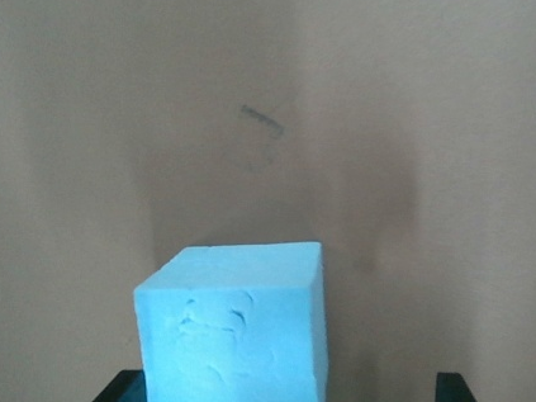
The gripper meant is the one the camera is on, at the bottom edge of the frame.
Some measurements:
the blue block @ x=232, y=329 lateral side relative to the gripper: left
